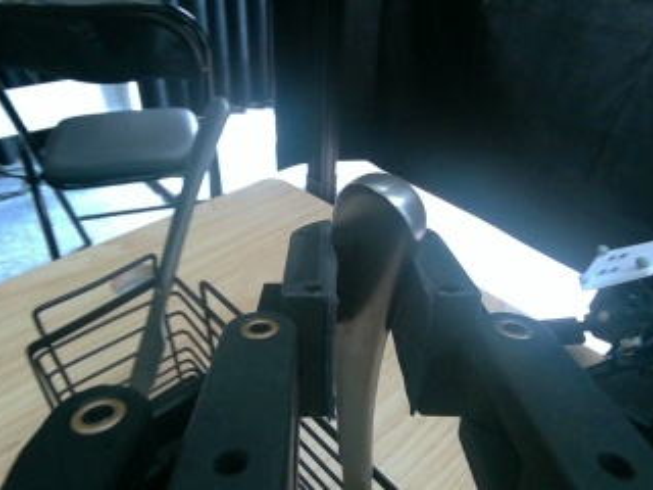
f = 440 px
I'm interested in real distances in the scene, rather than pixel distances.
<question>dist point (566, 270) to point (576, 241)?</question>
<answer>9.4 cm.</answer>
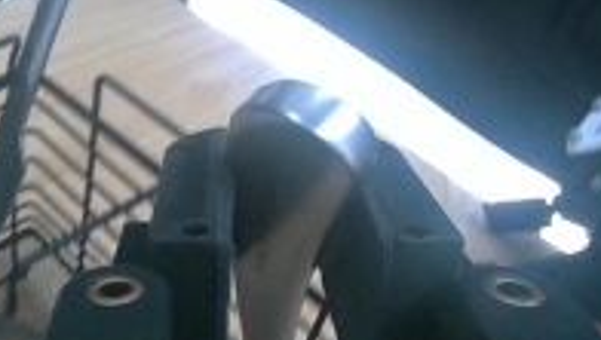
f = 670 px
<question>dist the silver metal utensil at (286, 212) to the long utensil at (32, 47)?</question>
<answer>18.6 cm.</answer>
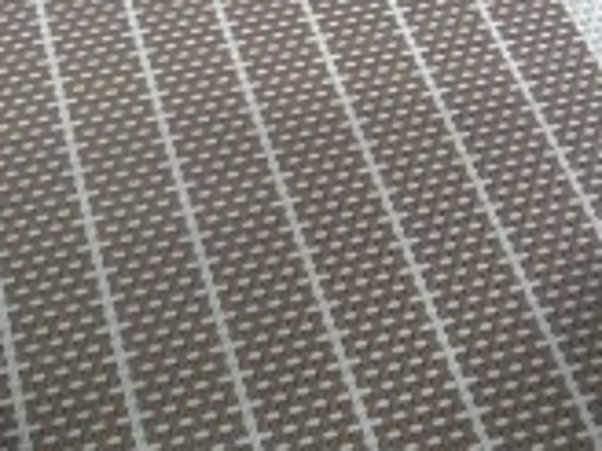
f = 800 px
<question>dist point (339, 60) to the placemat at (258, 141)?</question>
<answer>1.8 cm.</answer>
